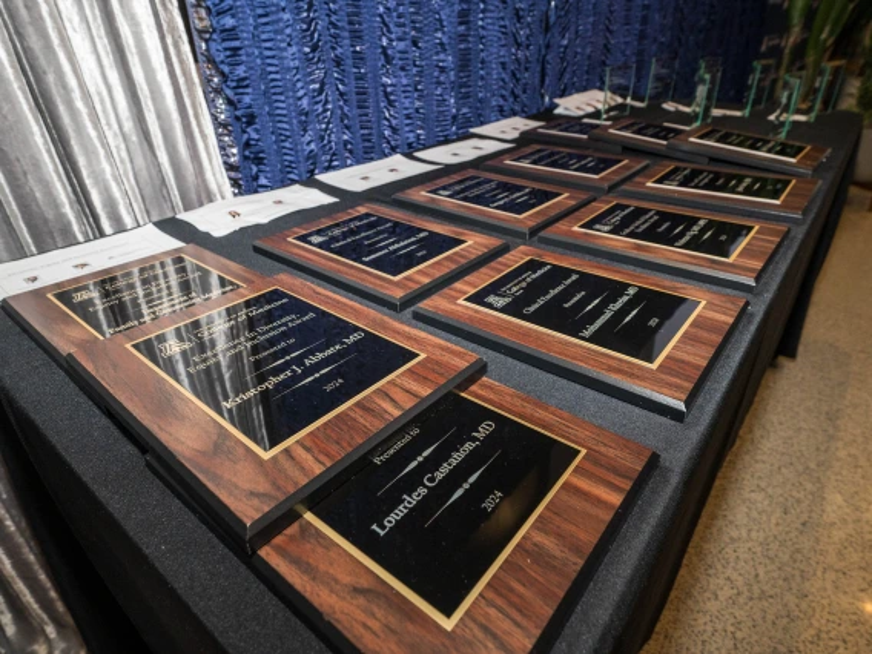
What does the glass award located at (706, 89) measure lengthwise, in cm? Reply in plain English.

Roughly 15.5 centimetres.

What is the longest dimension of the award plaque located at (267, 395), in cm? Reply in plain English.

I'd put the award plaque located at (267, 395) at 31.2 centimetres.

Roughly how long would you say the black engraved plate located at (272, 366) is, in cm? Reply in plain English.

Around 25.3 centimetres long.

